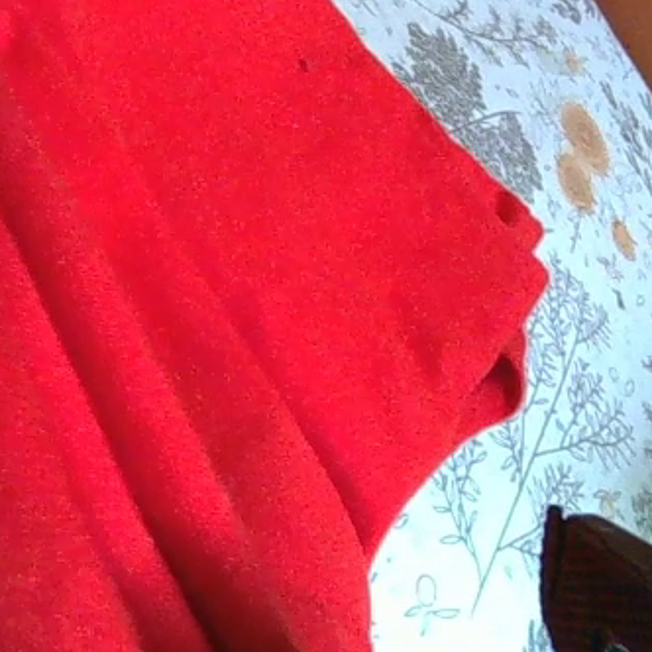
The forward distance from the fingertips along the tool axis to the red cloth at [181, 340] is eighty millimetres.
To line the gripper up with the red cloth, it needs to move ten millimetres to the left.
